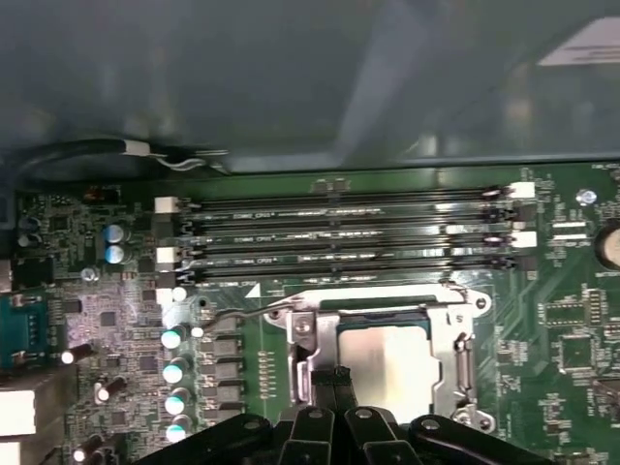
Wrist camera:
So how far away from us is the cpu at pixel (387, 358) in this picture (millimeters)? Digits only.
167
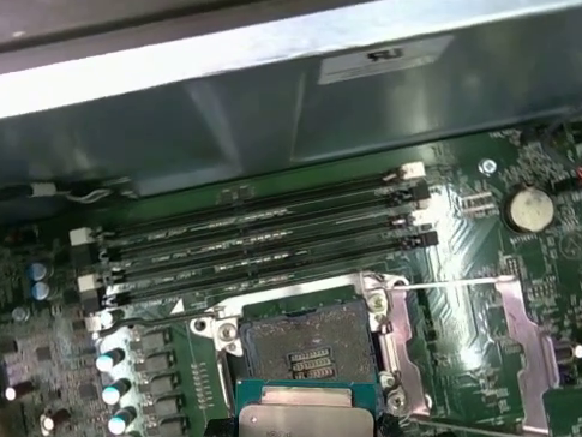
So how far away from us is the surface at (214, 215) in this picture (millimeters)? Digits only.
220
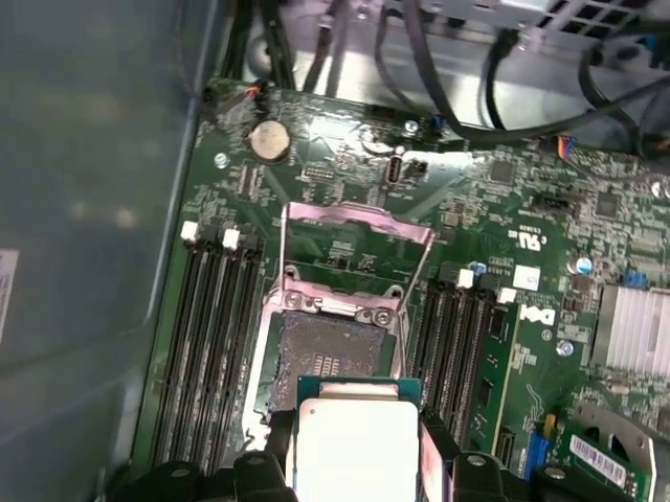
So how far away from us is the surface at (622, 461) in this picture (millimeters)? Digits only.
157
